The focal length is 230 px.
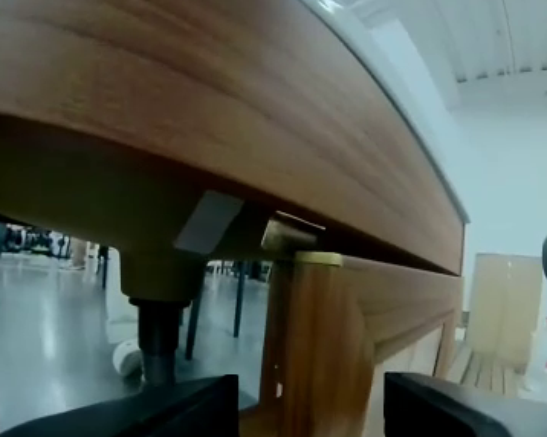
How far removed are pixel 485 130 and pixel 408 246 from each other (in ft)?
8.847

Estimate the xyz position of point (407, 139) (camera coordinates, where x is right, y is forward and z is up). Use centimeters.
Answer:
(7.1, 11.3, 4.6)

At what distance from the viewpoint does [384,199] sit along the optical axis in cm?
9.4

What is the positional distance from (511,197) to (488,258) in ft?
1.975

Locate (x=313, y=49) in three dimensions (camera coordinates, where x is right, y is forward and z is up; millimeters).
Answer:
(11, 69, 56)

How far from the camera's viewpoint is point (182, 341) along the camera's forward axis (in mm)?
803

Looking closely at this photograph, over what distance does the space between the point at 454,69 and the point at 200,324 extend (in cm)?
312.1

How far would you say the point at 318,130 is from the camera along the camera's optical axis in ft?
0.226

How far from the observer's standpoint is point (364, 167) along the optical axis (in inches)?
3.31

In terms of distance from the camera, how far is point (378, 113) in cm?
9.3

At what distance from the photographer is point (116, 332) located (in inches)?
20.44

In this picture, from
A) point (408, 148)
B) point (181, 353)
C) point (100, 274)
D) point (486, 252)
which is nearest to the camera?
point (408, 148)

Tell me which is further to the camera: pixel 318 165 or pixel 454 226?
pixel 454 226

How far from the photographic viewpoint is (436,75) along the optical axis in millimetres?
1757

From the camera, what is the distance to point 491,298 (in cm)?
131.5

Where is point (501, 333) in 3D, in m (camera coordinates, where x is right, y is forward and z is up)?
(1.810, 1.142, -0.856)

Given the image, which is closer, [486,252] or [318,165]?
[318,165]

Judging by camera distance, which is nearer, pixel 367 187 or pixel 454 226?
pixel 367 187

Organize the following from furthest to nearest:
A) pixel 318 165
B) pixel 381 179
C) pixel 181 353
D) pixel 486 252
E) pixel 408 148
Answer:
pixel 486 252
pixel 181 353
pixel 408 148
pixel 381 179
pixel 318 165

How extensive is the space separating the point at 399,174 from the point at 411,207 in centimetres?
2.3

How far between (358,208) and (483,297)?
2224 mm

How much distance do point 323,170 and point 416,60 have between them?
3698 mm

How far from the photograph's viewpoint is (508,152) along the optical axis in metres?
1.499
